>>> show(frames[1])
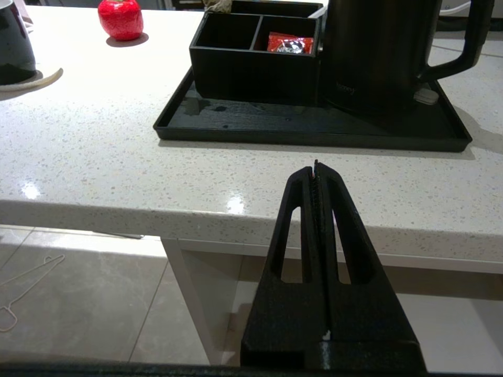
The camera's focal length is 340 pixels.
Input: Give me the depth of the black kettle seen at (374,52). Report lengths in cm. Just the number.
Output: 36.7
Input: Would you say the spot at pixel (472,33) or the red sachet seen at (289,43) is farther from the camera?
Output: red sachet seen at (289,43)
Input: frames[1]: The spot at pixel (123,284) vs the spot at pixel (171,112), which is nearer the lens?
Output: spot at pixel (171,112)
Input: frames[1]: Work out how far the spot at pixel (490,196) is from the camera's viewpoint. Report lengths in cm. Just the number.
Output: 30.6
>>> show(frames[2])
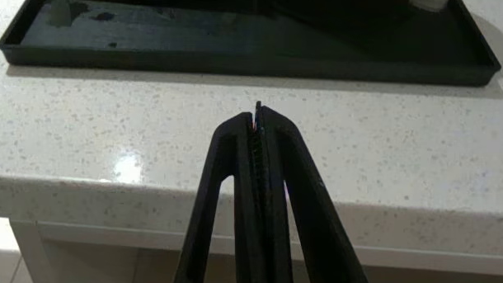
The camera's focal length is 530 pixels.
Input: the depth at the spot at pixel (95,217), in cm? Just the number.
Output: 30.7
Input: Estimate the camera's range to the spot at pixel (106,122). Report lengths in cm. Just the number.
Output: 32.6
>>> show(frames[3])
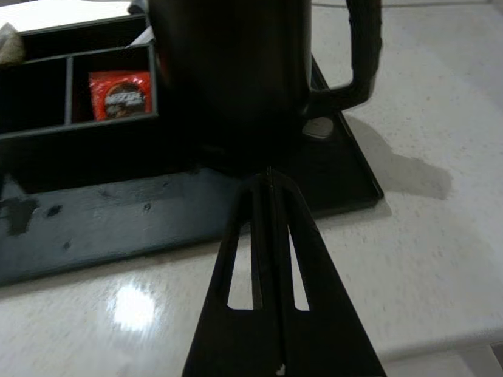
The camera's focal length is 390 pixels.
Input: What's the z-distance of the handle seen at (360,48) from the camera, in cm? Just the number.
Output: 28.1
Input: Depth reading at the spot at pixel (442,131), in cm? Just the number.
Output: 40.2
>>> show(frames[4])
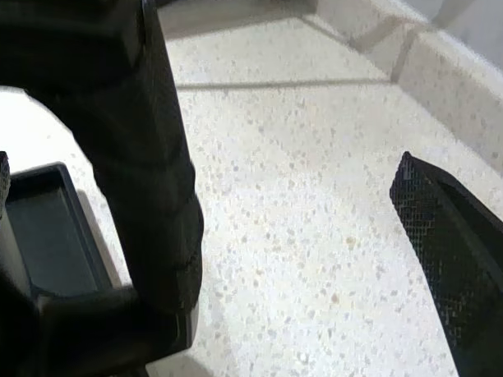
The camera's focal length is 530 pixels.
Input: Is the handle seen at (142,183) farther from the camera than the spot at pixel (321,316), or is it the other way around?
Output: spot at pixel (321,316)
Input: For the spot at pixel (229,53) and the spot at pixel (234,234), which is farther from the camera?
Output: spot at pixel (229,53)
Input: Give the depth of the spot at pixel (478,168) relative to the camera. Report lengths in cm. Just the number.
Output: 36.5
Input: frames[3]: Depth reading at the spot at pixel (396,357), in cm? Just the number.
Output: 28.4
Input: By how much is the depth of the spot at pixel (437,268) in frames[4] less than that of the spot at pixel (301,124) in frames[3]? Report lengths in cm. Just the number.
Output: 25.4
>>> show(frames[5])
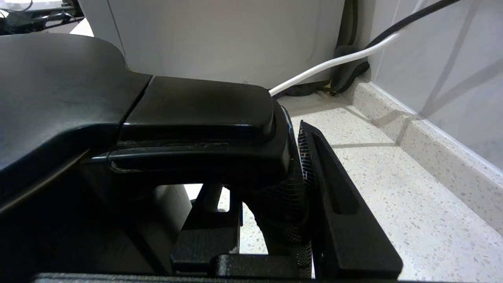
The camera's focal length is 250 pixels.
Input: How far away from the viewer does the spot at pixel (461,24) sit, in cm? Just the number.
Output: 25.6
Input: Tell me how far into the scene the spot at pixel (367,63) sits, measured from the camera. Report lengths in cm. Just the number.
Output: 39.3
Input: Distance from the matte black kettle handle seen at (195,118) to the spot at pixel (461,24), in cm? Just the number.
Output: 31.5
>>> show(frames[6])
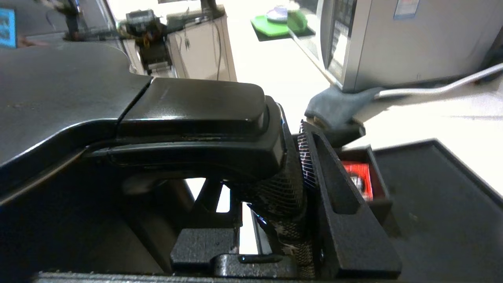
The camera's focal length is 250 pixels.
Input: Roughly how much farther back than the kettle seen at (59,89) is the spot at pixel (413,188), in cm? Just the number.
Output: 31.5
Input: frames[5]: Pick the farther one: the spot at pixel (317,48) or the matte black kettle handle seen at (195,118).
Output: spot at pixel (317,48)
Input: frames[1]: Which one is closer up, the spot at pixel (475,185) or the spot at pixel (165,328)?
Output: spot at pixel (475,185)
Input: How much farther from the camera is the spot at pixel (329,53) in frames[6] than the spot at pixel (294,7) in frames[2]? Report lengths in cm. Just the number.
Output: 16.1
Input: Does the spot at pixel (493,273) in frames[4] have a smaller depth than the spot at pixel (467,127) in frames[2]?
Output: yes
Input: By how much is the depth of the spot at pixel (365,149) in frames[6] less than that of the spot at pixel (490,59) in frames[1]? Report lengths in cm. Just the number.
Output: 17.1
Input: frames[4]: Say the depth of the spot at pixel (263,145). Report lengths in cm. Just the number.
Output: 35.5
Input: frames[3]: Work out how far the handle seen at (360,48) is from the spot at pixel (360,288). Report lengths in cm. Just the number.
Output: 17.9
